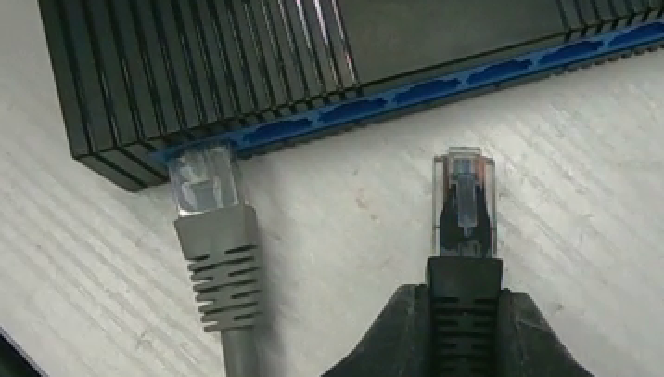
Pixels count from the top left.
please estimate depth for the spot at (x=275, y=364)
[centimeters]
It's roughly 16 cm from the lens.
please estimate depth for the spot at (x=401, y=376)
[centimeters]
It's roughly 10 cm from the lens.
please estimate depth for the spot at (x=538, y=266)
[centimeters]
It's roughly 16 cm from the lens.
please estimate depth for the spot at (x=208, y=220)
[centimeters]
It's roughly 15 cm from the lens.
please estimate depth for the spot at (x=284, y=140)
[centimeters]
It's roughly 16 cm from the lens.
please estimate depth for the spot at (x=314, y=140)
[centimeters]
It's roughly 17 cm from the lens.
